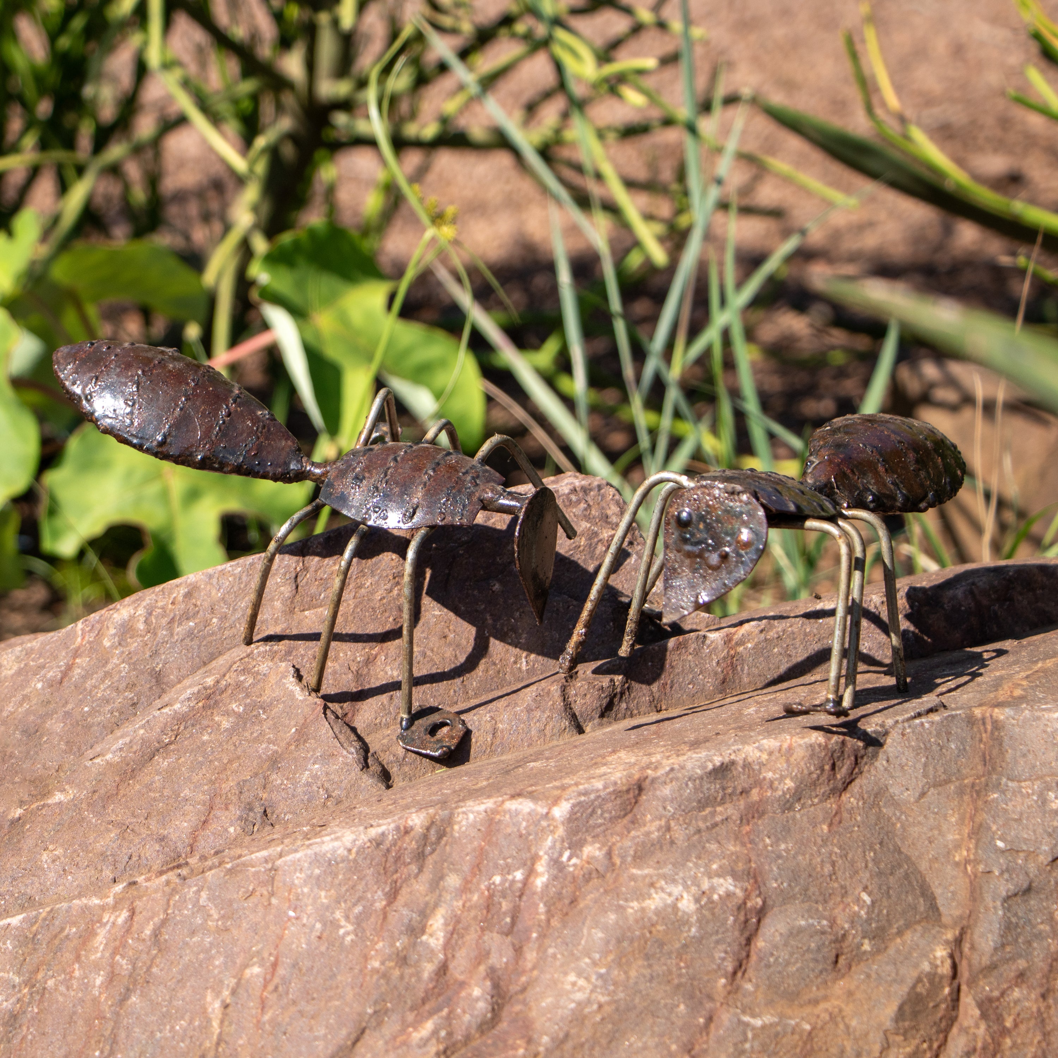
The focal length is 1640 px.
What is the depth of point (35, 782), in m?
0.565
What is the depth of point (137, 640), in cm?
59.5
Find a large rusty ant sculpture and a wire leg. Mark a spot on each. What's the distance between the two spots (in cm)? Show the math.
Large rusty ant sculpture: pixel (349, 485), depth ≈ 56.0 cm
Wire leg: pixel (408, 630), depth ≈ 55.0 cm
Difference across the image ≈ 5.3 cm
Depth difference = 56.0 − 55.0 = 1.0 cm
Distance = √(difference across the image² + depth difference²) = √(5.3² + 1.0²) = 5.4 cm
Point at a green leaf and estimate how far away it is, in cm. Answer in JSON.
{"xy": [152, 504], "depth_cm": 71.3}
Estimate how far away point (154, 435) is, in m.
0.578
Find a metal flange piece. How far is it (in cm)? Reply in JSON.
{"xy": [434, 734], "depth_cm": 55.9}
